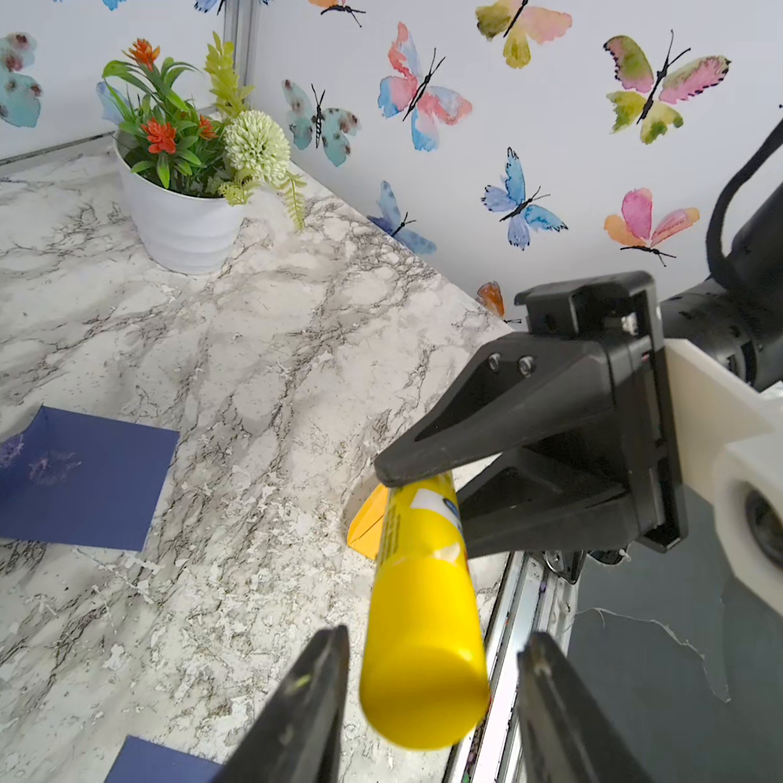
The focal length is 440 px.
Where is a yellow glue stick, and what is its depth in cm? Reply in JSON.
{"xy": [424, 667], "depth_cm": 8.4}
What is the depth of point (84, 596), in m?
0.334
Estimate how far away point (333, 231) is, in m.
0.687
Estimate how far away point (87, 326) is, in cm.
44.3
